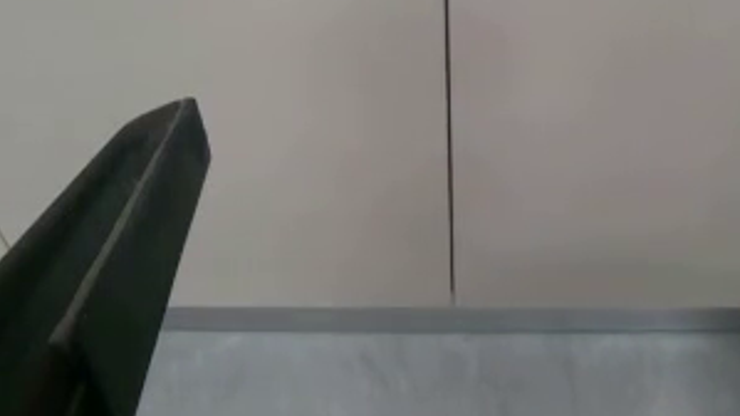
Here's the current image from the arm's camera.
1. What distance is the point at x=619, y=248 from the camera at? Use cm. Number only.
68.6
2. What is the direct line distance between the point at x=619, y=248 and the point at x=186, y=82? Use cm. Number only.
38.5
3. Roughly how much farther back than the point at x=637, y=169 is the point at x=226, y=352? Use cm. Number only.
24.3
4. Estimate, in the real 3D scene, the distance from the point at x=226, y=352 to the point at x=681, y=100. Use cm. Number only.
53.1
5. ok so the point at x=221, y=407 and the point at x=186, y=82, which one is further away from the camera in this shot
point at x=221, y=407
